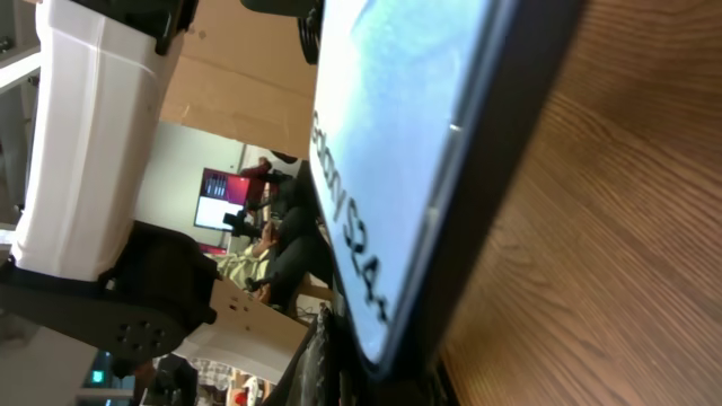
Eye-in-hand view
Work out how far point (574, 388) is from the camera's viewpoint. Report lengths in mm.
Approximately 331 millimetres.
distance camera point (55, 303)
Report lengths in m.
0.259 metres, roughly.
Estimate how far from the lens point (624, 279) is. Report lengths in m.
About 0.312 metres.
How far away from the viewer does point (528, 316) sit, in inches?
About 15.5 inches.
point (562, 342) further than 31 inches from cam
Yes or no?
No.
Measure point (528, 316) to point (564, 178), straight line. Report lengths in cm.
It's about 15.4 centimetres.
